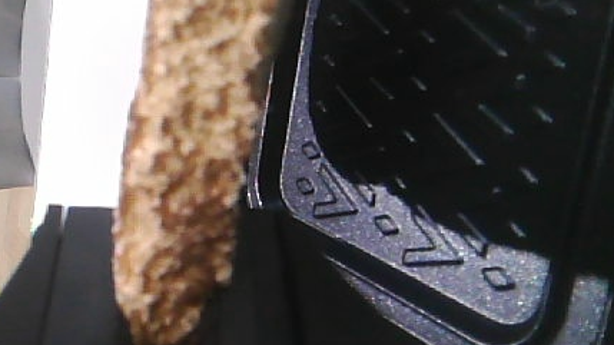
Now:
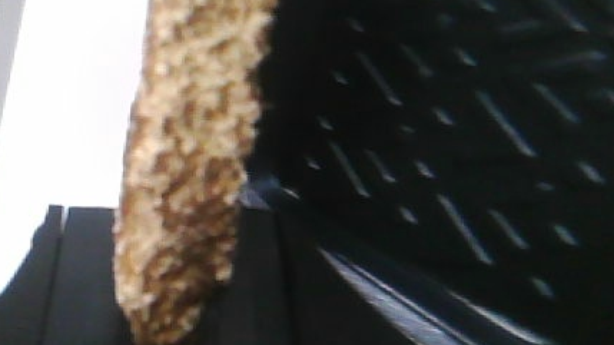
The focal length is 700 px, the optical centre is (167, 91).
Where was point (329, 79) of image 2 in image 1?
[314, 110]
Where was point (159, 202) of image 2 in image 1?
moved
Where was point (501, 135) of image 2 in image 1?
[456, 148]
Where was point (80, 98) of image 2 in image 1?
[106, 137]
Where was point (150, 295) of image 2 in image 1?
moved
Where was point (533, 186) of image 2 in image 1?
[485, 190]
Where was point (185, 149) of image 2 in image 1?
moved
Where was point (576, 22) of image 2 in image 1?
[500, 49]
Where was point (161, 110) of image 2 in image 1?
moved
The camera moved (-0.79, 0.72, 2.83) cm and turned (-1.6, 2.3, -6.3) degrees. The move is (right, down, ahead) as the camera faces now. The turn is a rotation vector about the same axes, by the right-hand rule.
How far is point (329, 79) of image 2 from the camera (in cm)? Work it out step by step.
In image 1: (314, 110)
Lens distortion: small
Without the rotation = (314, 110) rotated by (1.6, -2.3, 6.3) degrees = (283, 105)
Parallax in x = 283 − 329 = -46 px
Pixels from centre = 283 − 167 = 116 px
Depth = (focal length × move right − pixels from centre × move ahead) / parallax = (700 × (-0.79) − 116 × 2.83) / (-46) = (-553 − 328.28) / (-46) = -881.28 / (-46) = 19.2 cm
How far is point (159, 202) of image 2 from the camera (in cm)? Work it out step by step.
In image 1: it moved, so can't triangulate
Estimated depth ≈ 8.3 cm
